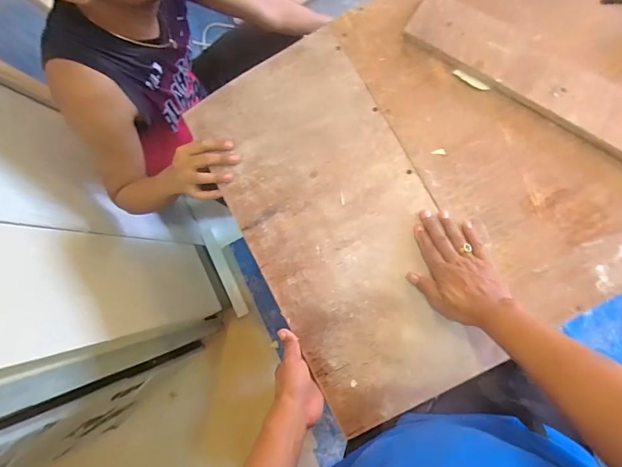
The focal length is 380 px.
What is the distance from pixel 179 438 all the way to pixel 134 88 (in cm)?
132.0

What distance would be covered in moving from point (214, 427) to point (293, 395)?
1.204 metres

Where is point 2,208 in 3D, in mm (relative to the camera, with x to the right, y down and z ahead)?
(-543, -45, 717)

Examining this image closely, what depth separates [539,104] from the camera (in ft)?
1.802

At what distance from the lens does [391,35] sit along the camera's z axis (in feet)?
2.022

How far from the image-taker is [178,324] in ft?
3.917

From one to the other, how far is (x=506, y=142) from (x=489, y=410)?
393 mm

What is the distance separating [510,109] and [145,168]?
73.9cm

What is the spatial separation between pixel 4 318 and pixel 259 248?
0.646 m

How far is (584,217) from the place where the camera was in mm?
536

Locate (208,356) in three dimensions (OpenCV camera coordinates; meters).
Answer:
(-0.391, 0.475, 1.504)

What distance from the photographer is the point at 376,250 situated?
59.6 centimetres

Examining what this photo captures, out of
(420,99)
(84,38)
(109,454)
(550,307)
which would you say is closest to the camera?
(550,307)

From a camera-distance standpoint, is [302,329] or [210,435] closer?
[302,329]

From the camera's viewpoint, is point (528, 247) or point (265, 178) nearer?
point (528, 247)

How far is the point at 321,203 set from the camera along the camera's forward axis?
0.621 m

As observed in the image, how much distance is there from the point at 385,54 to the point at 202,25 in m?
1.138

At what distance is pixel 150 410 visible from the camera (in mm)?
1477

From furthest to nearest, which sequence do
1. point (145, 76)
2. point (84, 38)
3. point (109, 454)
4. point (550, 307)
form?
point (109, 454) > point (145, 76) > point (84, 38) > point (550, 307)

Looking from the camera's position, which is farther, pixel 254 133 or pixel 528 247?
pixel 254 133

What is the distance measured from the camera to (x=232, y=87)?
66.6 cm

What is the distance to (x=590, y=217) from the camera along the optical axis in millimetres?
543

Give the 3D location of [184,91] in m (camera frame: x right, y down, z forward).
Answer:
(-0.291, -0.330, 0.910)
